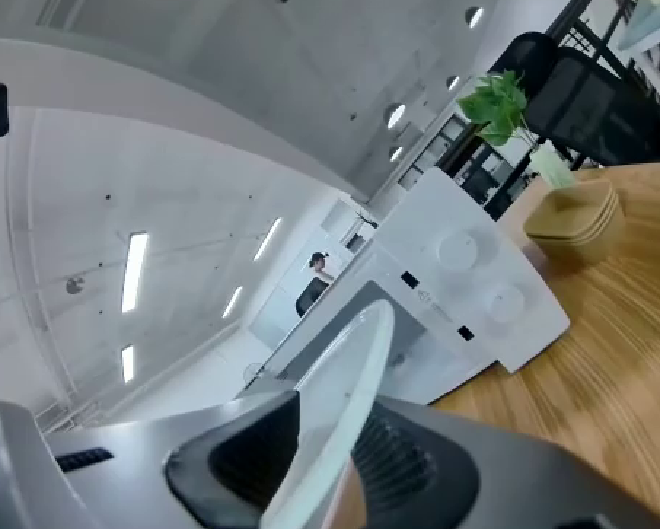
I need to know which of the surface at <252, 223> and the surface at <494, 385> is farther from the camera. surface at <252, 223>
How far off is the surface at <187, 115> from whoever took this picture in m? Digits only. 0.90
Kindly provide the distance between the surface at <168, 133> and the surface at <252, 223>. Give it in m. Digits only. 2.31
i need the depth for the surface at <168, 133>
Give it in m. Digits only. 1.68
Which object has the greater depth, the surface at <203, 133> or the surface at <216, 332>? surface at <216, 332>
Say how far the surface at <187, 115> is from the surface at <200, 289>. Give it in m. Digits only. 3.47
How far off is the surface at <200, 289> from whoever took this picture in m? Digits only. 3.69
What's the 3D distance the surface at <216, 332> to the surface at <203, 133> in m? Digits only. 5.21
